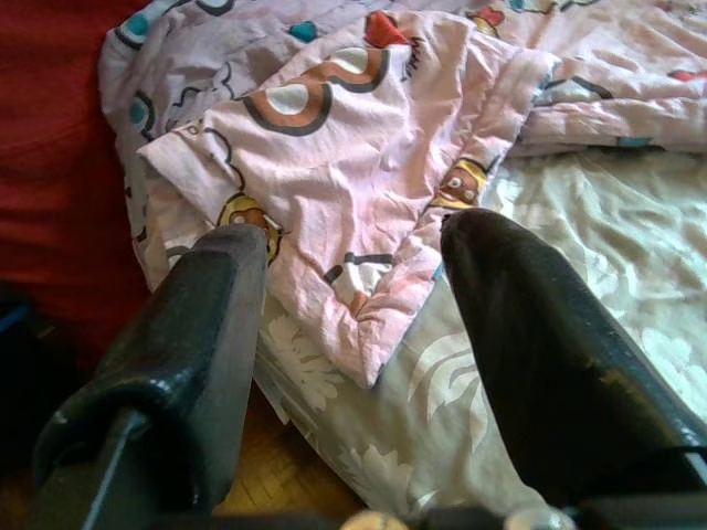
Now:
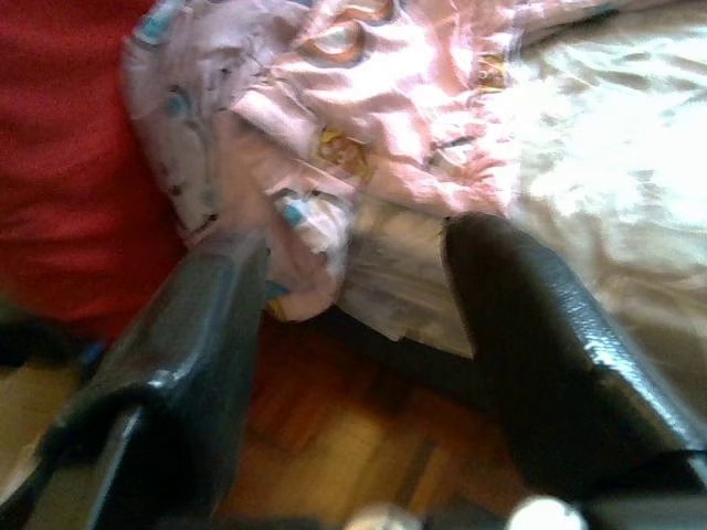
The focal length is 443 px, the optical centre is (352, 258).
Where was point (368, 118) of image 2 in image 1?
[290, 200]
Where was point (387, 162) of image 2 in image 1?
[293, 256]
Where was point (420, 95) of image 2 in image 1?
[368, 186]
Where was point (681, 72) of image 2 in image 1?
[695, 257]
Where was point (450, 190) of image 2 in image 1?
[337, 318]
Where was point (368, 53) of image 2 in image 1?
[330, 122]
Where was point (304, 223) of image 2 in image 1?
hidden
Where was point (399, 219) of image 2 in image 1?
[283, 321]
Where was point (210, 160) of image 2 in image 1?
hidden
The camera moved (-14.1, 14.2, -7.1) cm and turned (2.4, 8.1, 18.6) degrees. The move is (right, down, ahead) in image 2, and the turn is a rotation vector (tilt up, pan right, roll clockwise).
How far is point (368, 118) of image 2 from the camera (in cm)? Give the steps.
Same point in image 1: (290, 200)
Lens distortion: small
Corrected for the turn = (290, 200) rotated by (-2.4, -8.1, -18.6) degrees = (213, 251)
Shift in x = 213 - 368 = -155 px
Pixels from centre = 213 - 352 = -139 px
Depth = (focal length * move right - pixels from centre * move ahead) / shift = (443 * (-14.1) - (-139) * (-7.1)) / (-155) = (-6246.3 - 986.9) / (-155) = -7233.2 / (-155) = 46.7 cm
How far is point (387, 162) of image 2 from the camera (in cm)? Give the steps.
Same point in image 1: (293, 256)
Lens distortion: small
Corrected for the turn = (293, 256) rotated by (-2.4, -8.1, -18.6) degrees = (234, 304)
Shift in x = 234 - 387 = -153 px
Pixels from centre = 234 - 352 = -118 px
Depth = (focal length * move right - pixels from centre * move ahead) / shift = (443 * (-14.1) - (-118) * (-7.1)) / (-153) = (-6246.3 - 837.8) / (-153) = -7084.1 / (-153) = 46.3 cm
